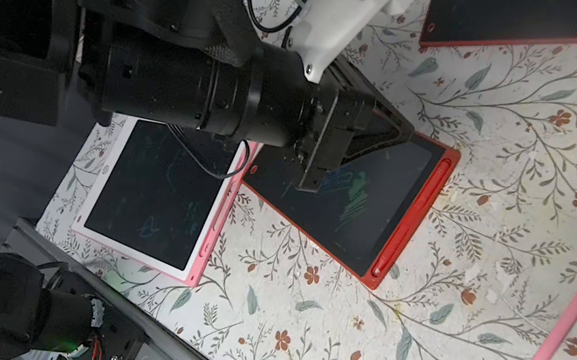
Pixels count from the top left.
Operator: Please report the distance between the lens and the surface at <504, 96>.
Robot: That's 35.4 cm.
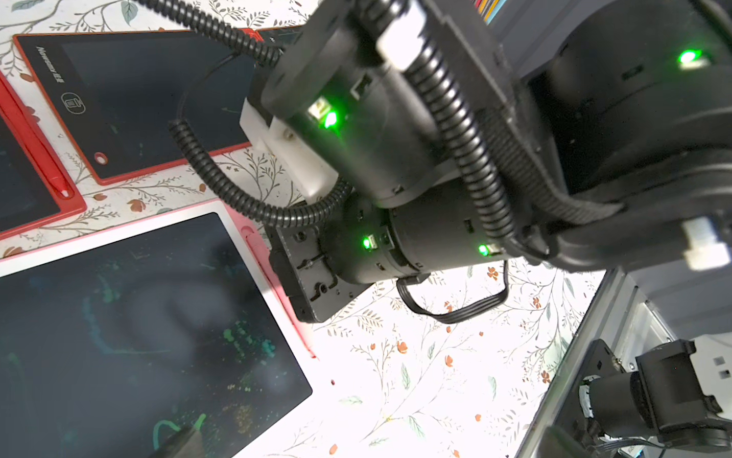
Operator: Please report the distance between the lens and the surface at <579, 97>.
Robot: That's 11.4 cm.
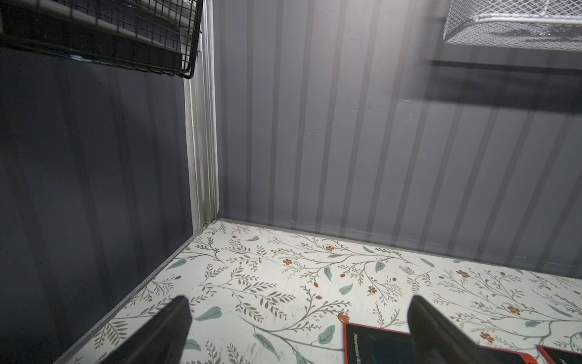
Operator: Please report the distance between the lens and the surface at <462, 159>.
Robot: That's 40.7 cm.
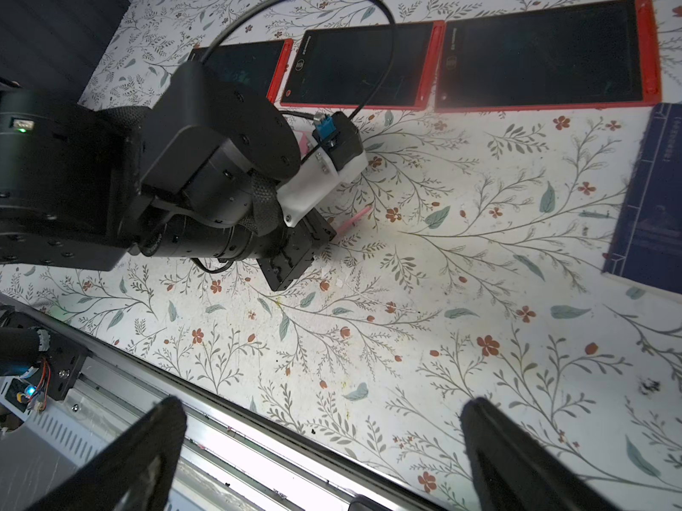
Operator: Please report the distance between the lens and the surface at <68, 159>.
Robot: That's 13.5 cm.
